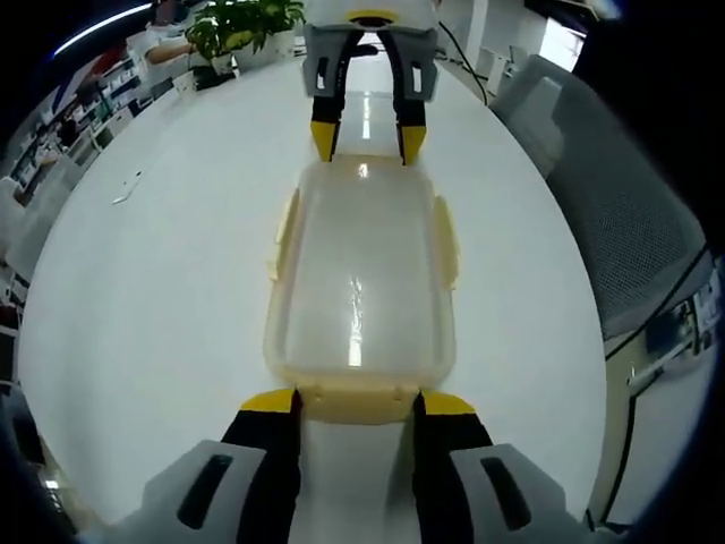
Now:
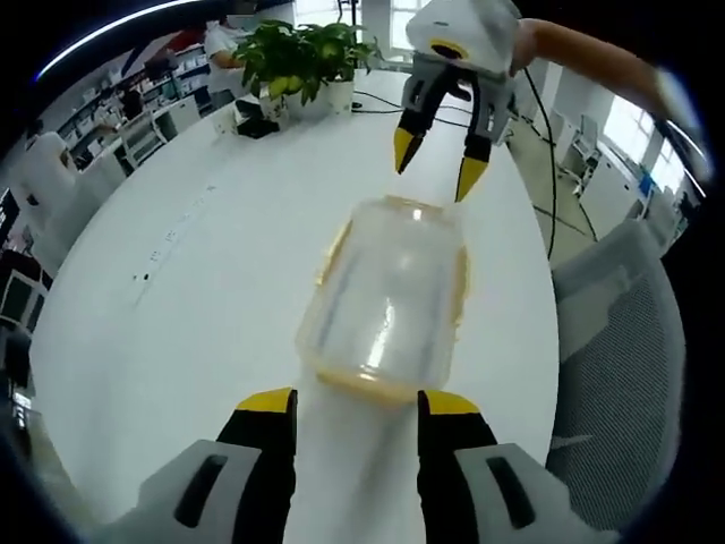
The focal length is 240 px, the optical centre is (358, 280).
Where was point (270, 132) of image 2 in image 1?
[226, 80]
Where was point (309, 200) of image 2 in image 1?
[281, 89]
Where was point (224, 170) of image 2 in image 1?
[196, 105]
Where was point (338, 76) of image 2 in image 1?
[279, 28]
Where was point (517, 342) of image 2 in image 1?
[476, 128]
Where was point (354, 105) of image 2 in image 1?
[295, 51]
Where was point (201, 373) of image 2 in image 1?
[208, 184]
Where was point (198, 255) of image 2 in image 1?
[192, 138]
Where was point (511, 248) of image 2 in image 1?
[449, 94]
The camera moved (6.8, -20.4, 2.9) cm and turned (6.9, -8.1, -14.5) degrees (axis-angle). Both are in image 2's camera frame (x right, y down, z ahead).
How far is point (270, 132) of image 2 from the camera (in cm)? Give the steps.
Same point in image 1: (226, 80)
Lens distortion: too large to triangulate
Depth by eye ≈ 50.3 cm
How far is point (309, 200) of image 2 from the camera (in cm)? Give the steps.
Same point in image 1: (281, 89)
Lens distortion: too large to triangulate
Depth by eye ≈ 34.1 cm
